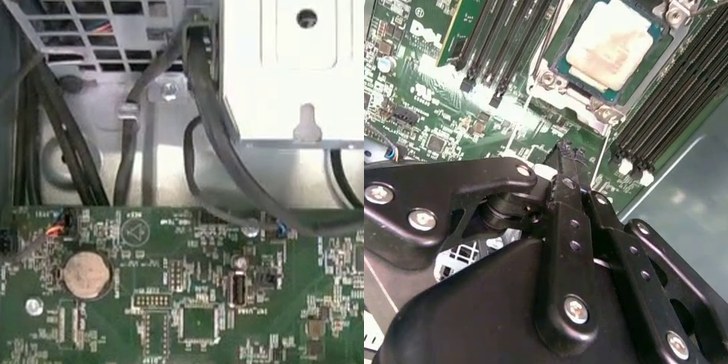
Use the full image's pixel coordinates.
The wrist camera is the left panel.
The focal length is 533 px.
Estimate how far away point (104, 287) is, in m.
0.23
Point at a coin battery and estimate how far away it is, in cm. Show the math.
Position in the image: (87, 276)
Opposite edges: (73, 255), (99, 294)
Size in pixels = sqrt((99 - 73)^2 + (294 - 255)^2) = 47 px
True size ≈ 2.1 cm
Distance from the camera = focal length * true size / size in pixels = 533 * 2.1 / 47 = 23.8 cm
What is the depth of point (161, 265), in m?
0.23
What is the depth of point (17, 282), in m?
0.23
